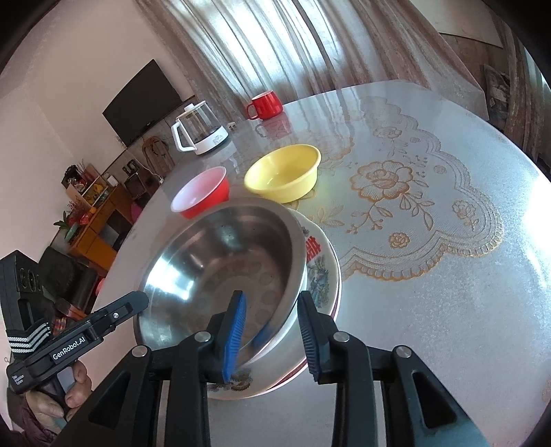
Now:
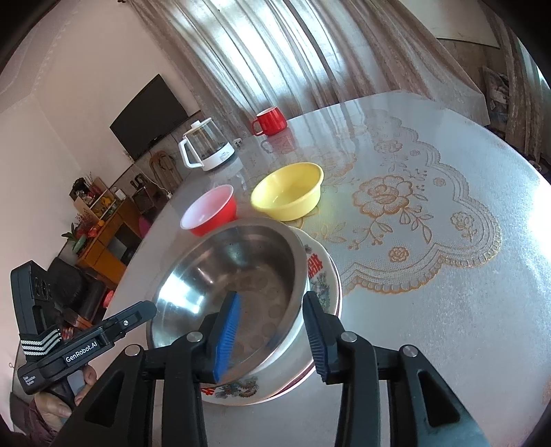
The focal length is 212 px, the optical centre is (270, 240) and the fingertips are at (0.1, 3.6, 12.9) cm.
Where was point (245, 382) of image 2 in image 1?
[238, 375]
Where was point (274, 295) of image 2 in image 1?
[268, 280]
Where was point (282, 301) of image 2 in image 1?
[277, 287]
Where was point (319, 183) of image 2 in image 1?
[315, 165]
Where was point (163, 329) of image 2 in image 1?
[150, 317]
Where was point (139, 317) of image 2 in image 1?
[130, 309]
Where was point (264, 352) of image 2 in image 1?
[259, 343]
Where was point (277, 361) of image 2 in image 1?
[272, 352]
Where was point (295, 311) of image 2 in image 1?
[292, 300]
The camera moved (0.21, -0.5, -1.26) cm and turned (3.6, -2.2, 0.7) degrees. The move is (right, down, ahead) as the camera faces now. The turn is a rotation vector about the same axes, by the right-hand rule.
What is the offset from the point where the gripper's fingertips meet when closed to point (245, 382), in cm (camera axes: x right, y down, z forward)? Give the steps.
Same point in image 1: (238, 375)
Lens distortion: too large to triangulate
Estimated depth ~ 13.5 cm
Right of the camera ~ -1.9 cm
Down from the camera ~ 10.9 cm
Offset = (right, down, depth) - fingertips = (-1.9, 10.9, 13.5) - (0.1, 3.6, 12.9) = (-2.0, 7.3, 0.6) cm
Between the fingers? no
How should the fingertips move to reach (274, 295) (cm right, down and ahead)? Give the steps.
Same point in image 1: (268, 280)
Lens distortion: small
Without the rotation = (268, 280) rotated by (-3.6, 2.2, -0.7) degrees = (277, 294)
Parallax in x = 277 - 274 = 3 px, too small to triangulate
Estimated depth ~ 20.4 cm
Right of the camera ~ 0.4 cm
Down from the camera ~ 5.5 cm
Offset = (right, down, depth) - fingertips = (0.4, 5.5, 20.4) - (0.1, 3.6, 12.9) = (0.3, 1.9, 7.5) cm
Between the fingers? no
